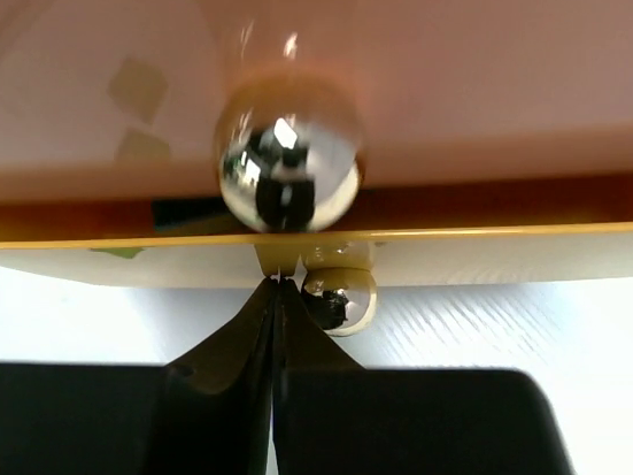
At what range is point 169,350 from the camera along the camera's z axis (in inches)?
10.88

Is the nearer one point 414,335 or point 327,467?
point 327,467

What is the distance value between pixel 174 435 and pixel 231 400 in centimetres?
1.2

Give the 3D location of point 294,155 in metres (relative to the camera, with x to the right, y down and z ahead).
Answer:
(-0.004, -0.015, 0.082)

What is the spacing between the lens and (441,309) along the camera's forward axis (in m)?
0.259

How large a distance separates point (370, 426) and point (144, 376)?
0.66 inches

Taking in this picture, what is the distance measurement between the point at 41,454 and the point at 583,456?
0.906ft

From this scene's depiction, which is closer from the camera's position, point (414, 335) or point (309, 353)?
point (309, 353)

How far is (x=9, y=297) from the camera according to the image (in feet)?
0.985

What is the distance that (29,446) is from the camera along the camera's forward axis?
0.096 feet

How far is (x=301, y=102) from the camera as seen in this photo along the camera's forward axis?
82mm

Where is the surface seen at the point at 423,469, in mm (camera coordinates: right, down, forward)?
(7, 15, 30)

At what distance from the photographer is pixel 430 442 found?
0.101ft

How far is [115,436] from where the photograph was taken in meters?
0.030

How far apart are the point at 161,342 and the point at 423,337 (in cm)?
16.0

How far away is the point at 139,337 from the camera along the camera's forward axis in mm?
281

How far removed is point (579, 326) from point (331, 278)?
0.177 meters

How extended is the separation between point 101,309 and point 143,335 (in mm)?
35

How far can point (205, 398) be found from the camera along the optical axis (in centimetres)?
4.2

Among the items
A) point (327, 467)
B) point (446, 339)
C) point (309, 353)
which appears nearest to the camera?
point (327, 467)

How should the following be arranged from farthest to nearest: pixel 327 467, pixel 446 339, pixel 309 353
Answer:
pixel 446 339 > pixel 309 353 > pixel 327 467

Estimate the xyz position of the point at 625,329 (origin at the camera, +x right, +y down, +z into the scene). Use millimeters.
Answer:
(165, 49, 245)
